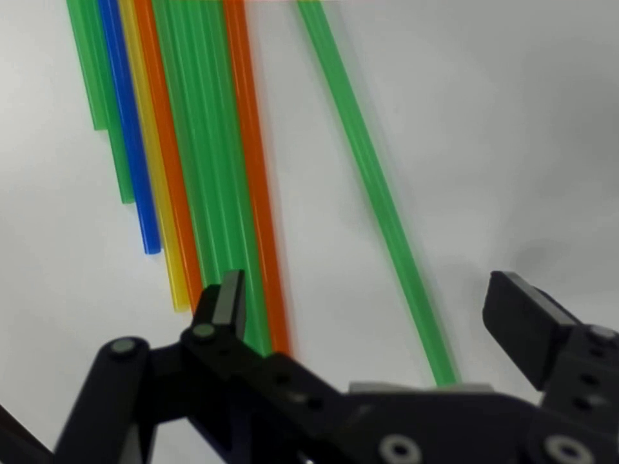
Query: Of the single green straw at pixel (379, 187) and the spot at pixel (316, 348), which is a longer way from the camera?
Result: The spot at pixel (316, 348)
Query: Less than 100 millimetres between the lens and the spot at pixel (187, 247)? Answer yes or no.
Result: No
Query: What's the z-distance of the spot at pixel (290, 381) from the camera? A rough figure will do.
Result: 89 millimetres
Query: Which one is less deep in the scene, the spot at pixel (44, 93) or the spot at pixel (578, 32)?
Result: The spot at pixel (578, 32)
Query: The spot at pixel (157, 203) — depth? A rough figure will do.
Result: 203 millimetres
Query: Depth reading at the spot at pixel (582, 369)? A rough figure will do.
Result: 96 millimetres
